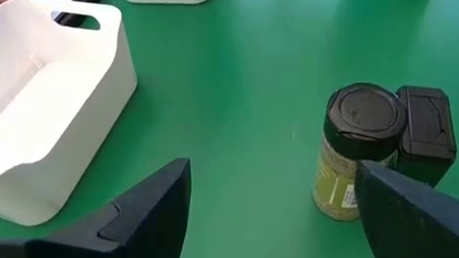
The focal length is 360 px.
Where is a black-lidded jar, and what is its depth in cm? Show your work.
Position in the image: (365, 117)
Endpoints: (323, 139), (387, 164)
Apparent size = sqrt((387 - 323)^2 + (164 - 139)^2) = 69 px
Real size: about 3.8 cm
Depth = focal length * real size / apparent size = 360 * 3.8 / 69 = 19.8 cm
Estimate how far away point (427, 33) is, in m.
0.386
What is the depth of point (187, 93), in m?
0.363
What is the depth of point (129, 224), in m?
0.066
